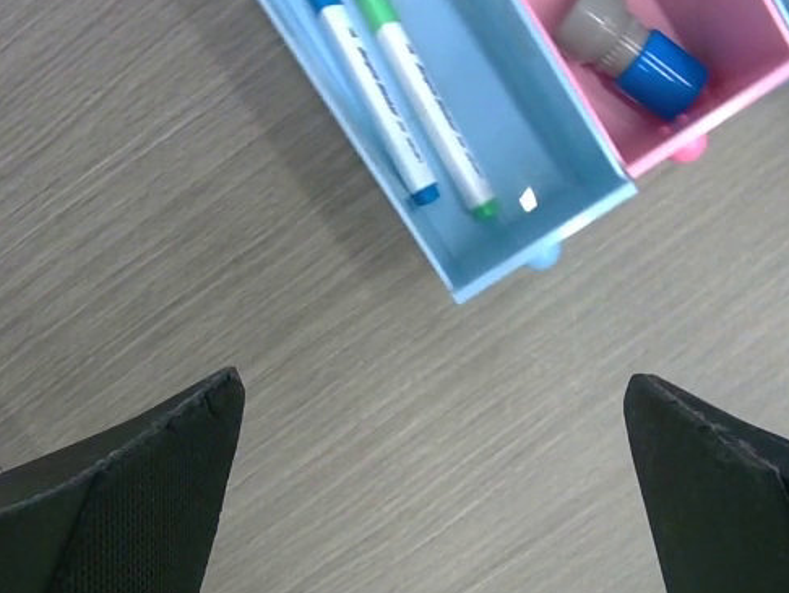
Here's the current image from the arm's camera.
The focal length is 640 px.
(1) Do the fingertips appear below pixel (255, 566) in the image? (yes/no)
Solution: No.
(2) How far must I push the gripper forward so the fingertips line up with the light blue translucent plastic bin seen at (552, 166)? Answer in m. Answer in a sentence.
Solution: To be level with the light blue translucent plastic bin seen at (552, 166), the gripper must still advance 0.153m.
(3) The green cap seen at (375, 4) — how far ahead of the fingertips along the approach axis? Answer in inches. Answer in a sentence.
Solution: The forward offset of the green cap seen at (375, 4) from the gripper's fingertips along the gripper's axis is 7.5in.
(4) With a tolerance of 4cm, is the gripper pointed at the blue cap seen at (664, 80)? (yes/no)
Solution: No
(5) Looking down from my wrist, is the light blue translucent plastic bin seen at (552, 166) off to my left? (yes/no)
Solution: No
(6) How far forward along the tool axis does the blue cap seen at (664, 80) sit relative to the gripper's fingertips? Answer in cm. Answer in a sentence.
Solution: Along the tool axis, the blue cap seen at (664, 80) sits beyond the tool tip by 15.7cm.
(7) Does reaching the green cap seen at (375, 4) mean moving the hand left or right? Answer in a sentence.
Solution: With respect to the fingers, the green cap seen at (375, 4) is located on the left.
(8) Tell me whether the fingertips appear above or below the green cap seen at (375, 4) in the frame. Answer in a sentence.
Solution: The fingertips appear below the green cap seen at (375, 4) in the frame.
